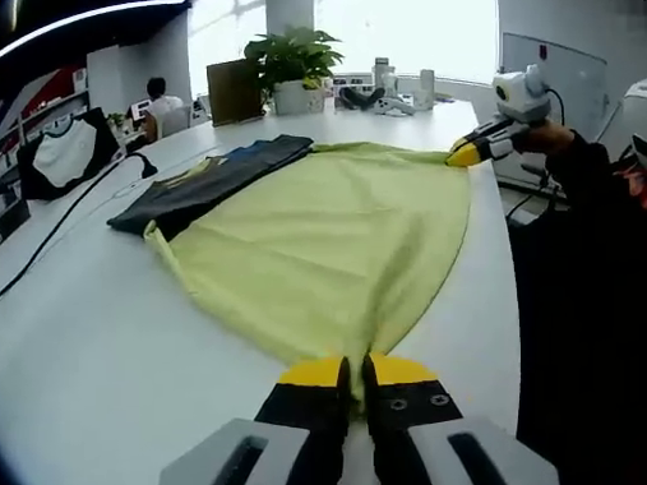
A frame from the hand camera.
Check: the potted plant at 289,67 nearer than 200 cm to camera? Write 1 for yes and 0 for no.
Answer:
1
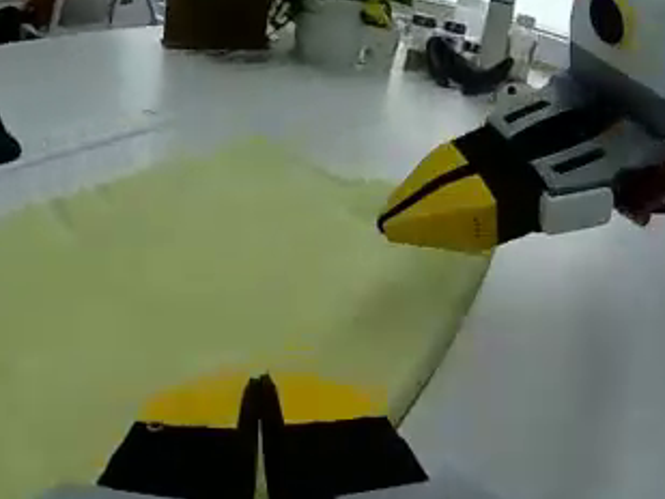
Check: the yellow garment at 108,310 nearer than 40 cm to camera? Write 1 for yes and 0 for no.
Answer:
1
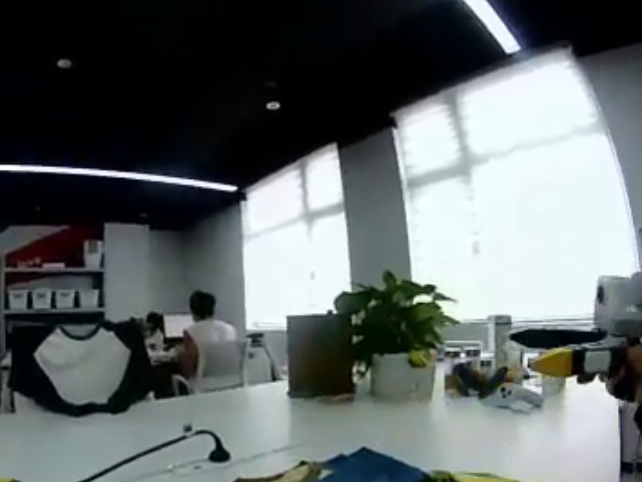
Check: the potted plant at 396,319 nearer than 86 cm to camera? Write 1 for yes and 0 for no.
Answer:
0
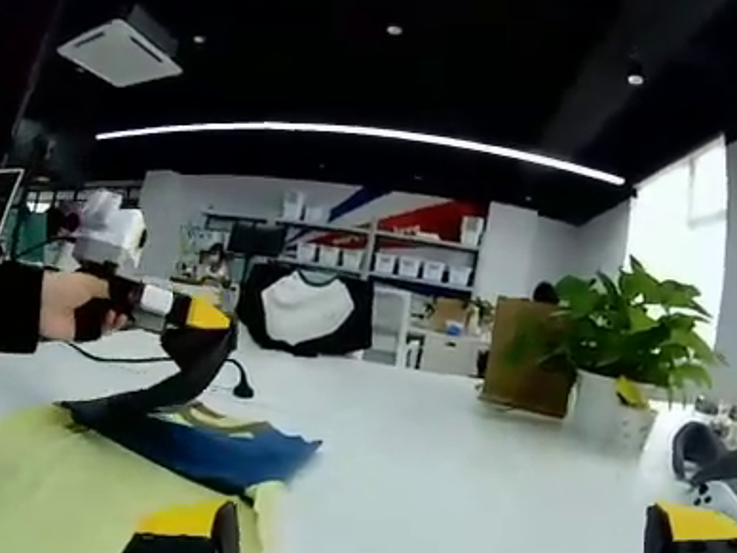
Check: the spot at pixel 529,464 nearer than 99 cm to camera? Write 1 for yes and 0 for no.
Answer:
1
